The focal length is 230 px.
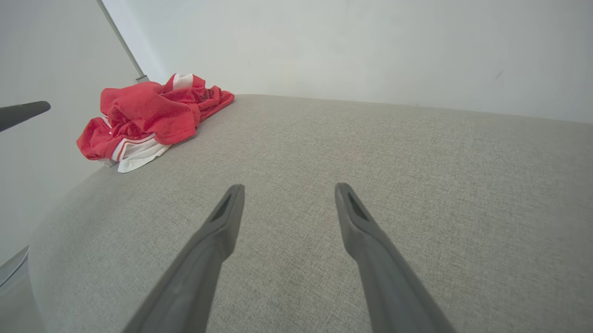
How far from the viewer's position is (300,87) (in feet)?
1.976

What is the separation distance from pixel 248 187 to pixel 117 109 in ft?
0.907

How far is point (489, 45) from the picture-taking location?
1.136 feet

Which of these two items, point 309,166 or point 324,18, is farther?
point 324,18

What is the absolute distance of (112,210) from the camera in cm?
29.2

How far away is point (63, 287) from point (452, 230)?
0.383 metres

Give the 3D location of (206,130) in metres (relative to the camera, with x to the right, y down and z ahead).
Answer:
(-0.159, -0.093, 0.393)

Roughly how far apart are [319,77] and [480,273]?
1.720 ft

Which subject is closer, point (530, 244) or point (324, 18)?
point (530, 244)

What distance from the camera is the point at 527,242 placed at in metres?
0.145

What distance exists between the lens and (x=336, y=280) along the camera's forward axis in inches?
6.16

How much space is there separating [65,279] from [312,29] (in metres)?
0.589

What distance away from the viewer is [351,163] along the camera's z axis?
0.238 m

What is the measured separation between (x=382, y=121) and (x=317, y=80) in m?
0.325

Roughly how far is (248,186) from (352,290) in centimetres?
14.9

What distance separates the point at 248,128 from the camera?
0.358m

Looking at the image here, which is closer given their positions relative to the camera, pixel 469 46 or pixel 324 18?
pixel 469 46

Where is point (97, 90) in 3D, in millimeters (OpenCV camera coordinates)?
(-759, -351, 824)

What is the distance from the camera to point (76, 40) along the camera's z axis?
73.6 centimetres

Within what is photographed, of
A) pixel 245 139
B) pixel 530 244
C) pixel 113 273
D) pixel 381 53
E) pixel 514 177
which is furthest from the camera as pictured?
pixel 381 53

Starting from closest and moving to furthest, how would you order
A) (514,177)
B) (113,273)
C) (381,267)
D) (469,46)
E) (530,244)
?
(381,267) < (530,244) < (514,177) < (113,273) < (469,46)

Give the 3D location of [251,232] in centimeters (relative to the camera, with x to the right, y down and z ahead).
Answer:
(-4.2, 4.4, 20.3)

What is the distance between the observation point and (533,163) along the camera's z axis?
19.2 centimetres
